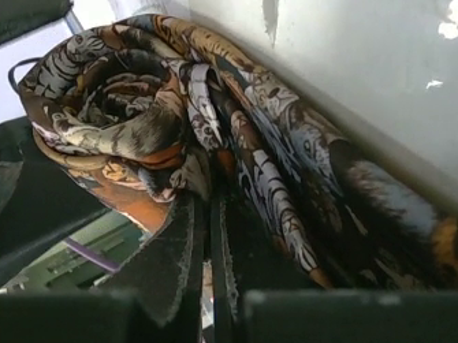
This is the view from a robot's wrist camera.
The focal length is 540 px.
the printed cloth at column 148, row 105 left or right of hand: left
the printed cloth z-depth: 5.5 in
